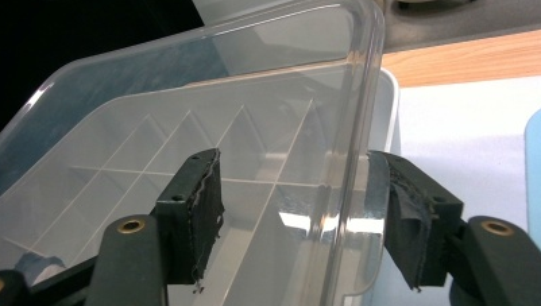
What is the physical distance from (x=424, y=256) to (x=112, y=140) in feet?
1.004

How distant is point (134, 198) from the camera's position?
0.733ft

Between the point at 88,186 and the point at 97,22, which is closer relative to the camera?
the point at 88,186

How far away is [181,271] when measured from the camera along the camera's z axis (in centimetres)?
7.6

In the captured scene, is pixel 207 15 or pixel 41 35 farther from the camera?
pixel 207 15

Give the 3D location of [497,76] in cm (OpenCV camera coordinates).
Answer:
(20.1, -6.8, 25.8)

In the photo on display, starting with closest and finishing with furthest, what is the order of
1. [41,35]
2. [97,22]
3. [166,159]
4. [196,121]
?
[166,159]
[196,121]
[41,35]
[97,22]

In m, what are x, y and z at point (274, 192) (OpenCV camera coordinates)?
(0.002, 0.022, 0.162)

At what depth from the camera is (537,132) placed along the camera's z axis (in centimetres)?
9.7

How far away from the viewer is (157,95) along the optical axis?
0.282 m

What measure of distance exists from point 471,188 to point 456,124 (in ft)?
0.193

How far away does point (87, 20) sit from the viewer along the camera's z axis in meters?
1.048

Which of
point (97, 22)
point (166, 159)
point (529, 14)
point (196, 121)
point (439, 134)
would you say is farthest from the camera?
point (529, 14)

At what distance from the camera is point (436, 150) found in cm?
20.8

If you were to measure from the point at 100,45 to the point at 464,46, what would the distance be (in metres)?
1.186

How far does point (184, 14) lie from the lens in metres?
1.226

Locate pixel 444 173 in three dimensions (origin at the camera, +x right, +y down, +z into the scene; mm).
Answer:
(115, 13, 193)

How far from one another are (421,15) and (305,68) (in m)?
1.653

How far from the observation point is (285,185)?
0.532 feet

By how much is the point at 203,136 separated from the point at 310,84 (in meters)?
0.119

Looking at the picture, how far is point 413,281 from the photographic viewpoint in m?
0.075

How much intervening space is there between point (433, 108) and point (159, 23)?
1.250 metres
